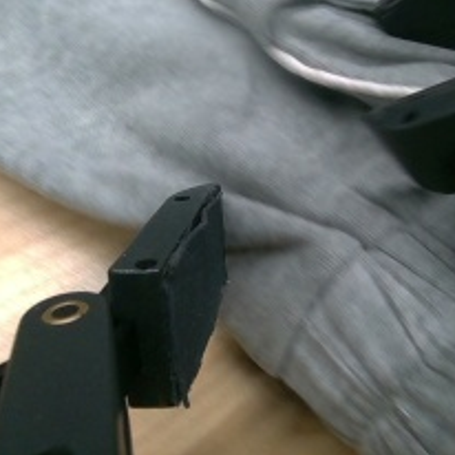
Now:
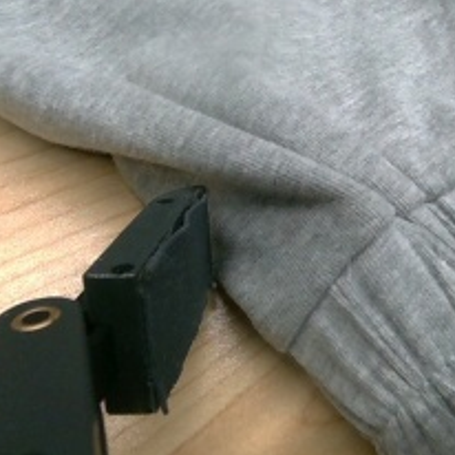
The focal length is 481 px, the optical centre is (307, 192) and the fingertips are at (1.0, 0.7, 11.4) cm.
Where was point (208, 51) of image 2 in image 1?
[196, 102]
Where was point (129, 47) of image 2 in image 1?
[126, 97]
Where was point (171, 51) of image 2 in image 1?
[164, 102]
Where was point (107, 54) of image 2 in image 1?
[107, 103]
